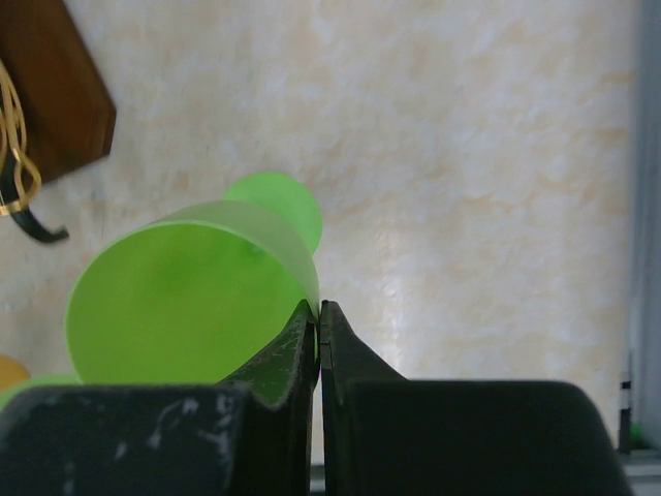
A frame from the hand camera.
Checking the point at x=265, y=442 against the point at x=448, y=245, the one with less depth is the point at x=265, y=442.
The segment joining the point at x=448, y=245 and the point at x=207, y=282 has a length of 0.262 m.
From the viewpoint of this photo, the point at x=614, y=92 is 0.380 m away.
Relative to the camera, the point at x=603, y=413 sits at a depth of 0.406 m.
The picture puts the point at x=207, y=282 at a depth of 0.184 m.
In the comparison between the point at x=241, y=337 and the point at x=626, y=318, the closer to the camera is the point at x=241, y=337.
